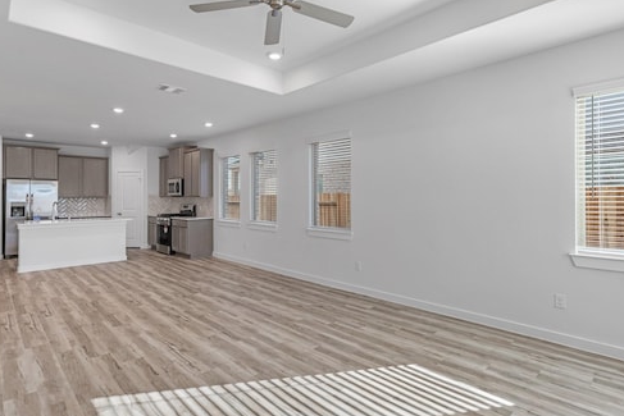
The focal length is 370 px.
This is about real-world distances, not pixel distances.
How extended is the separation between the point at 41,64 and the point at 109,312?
2.74 metres

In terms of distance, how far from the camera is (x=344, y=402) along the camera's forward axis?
8.05 feet

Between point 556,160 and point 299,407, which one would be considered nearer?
point 299,407

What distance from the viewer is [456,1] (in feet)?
9.68

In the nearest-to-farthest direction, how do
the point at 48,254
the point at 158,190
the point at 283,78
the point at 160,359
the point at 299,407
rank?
the point at 299,407
the point at 160,359
the point at 283,78
the point at 48,254
the point at 158,190

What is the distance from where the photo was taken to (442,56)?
3.47m

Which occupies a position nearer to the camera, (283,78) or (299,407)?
(299,407)

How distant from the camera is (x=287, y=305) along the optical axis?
458 centimetres

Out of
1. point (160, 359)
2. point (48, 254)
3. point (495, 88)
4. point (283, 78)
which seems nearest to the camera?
point (160, 359)

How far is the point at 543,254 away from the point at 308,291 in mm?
2939

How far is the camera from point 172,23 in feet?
11.1

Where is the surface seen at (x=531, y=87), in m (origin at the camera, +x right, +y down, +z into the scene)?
(2.07, -1.14, 3.43)

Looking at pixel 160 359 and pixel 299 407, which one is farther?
pixel 160 359

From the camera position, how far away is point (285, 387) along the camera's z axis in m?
2.65

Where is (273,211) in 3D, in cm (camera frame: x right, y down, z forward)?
(-70, 5, 674)

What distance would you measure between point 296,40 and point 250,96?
1.30 metres

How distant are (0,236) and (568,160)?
10.3 meters

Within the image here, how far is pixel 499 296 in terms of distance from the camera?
3.74m

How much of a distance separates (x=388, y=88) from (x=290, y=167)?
2.25m

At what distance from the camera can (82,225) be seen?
23.9 ft

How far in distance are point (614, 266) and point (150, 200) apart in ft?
31.3

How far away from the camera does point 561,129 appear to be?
3260 mm

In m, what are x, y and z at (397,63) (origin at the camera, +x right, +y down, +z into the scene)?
(0.86, -1.45, 3.63)
